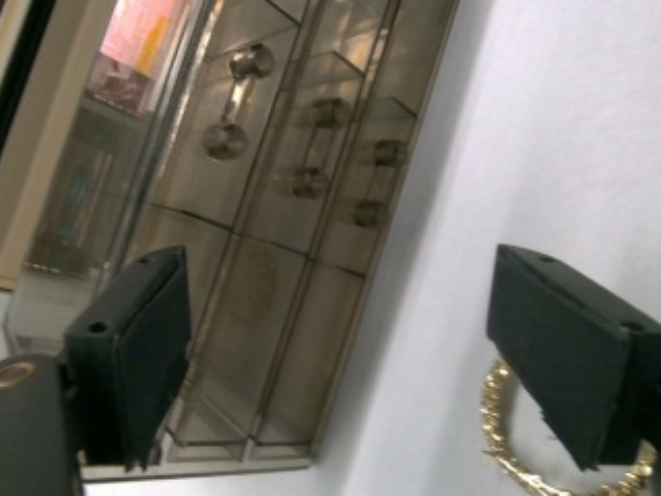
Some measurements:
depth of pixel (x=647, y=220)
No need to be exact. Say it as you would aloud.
one hundred thirty-three millimetres

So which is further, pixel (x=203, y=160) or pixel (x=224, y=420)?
pixel (x=224, y=420)

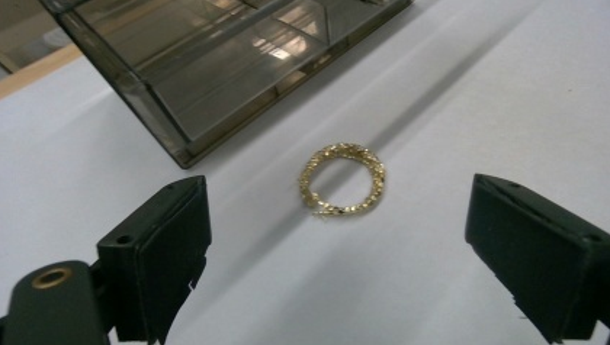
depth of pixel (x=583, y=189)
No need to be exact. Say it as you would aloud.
one hundred fifty-two millimetres

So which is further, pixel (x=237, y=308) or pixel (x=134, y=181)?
pixel (x=134, y=181)

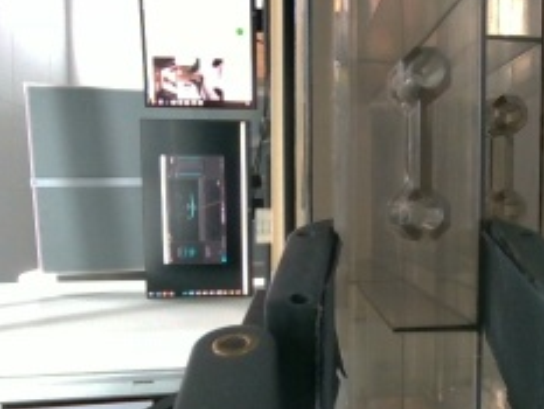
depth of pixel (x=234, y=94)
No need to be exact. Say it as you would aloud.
one thousand six hundred fifty-nine millimetres

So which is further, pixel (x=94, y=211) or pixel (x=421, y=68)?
pixel (x=94, y=211)

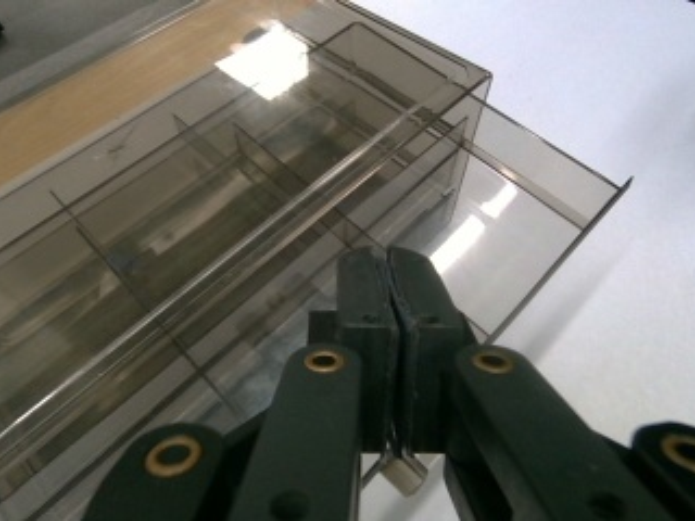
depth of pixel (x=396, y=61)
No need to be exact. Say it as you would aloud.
two hundred five millimetres

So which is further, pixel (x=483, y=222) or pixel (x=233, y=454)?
pixel (x=483, y=222)

